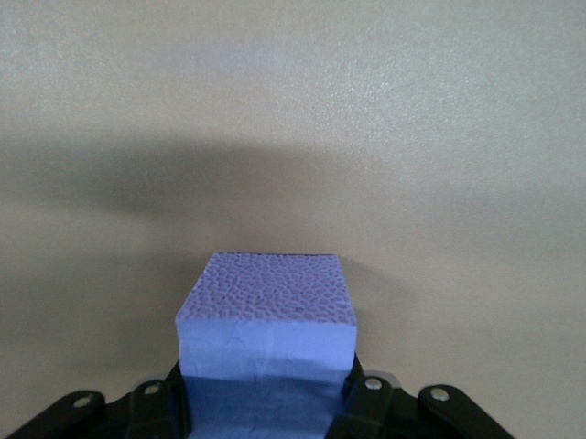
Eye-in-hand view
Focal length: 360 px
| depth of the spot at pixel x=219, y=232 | 0.16 meters |
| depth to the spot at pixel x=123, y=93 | 0.15 meters |
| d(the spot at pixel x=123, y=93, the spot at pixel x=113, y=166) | 0.03 meters |
